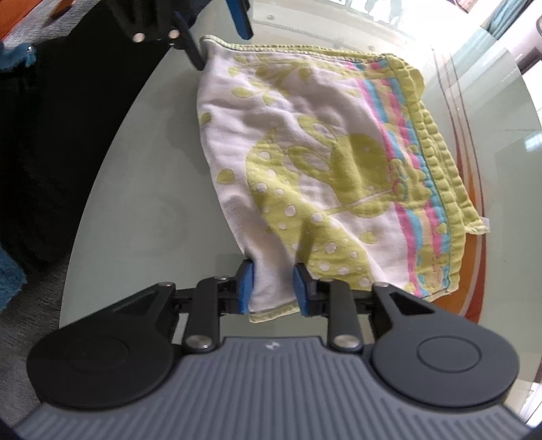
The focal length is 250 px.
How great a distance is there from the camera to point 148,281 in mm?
176

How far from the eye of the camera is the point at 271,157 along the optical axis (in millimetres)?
159

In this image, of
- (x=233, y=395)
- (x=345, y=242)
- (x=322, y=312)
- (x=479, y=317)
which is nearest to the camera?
(x=233, y=395)

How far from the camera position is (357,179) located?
15.9 centimetres

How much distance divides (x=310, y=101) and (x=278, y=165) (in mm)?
58

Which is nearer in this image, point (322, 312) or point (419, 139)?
point (322, 312)

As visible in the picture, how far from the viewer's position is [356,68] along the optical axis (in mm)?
182

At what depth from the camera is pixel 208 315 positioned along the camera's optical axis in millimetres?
71

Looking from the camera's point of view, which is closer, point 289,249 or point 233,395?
point 233,395

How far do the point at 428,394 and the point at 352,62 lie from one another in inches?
9.12

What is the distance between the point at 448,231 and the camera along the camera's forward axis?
153 mm

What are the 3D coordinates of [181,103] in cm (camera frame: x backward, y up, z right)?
(-20.7, 10.7, -8.7)

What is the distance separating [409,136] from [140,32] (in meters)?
0.21

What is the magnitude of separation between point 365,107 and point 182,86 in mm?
169

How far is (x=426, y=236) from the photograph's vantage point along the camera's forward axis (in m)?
0.15

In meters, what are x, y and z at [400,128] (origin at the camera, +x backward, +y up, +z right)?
(-0.170, 0.070, 0.096)

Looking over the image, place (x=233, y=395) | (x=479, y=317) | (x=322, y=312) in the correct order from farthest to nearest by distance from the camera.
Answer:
(x=479, y=317)
(x=322, y=312)
(x=233, y=395)

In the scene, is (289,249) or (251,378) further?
(289,249)

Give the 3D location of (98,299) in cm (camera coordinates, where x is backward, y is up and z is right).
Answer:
(-16.8, -6.7, -14.9)

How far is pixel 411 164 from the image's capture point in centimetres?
16.3

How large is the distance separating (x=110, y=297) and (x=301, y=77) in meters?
0.23

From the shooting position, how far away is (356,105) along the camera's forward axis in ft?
0.54
